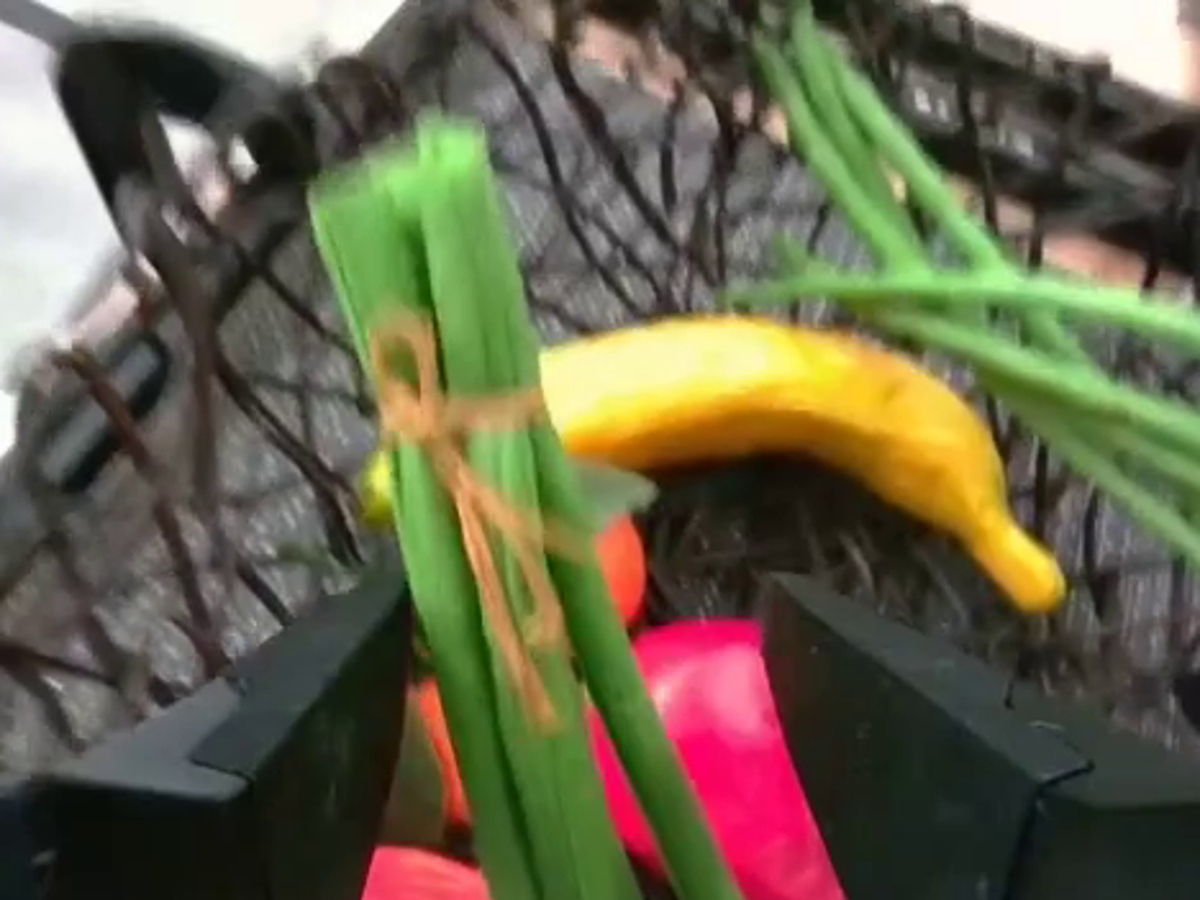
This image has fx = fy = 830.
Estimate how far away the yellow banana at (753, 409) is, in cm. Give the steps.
Physical span: about 12.0 cm
Opposite edges: (563, 344), (1004, 496)
Span in pixels = sqrt((1004 - 563)^2 + (496 - 344)^2) = 466 px
Depth = focal length * physical span / span in pixels = 830 * 12.0 / 466 = 21.4 cm
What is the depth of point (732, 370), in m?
0.209
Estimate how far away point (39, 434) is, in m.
0.225
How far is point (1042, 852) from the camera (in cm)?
5.7
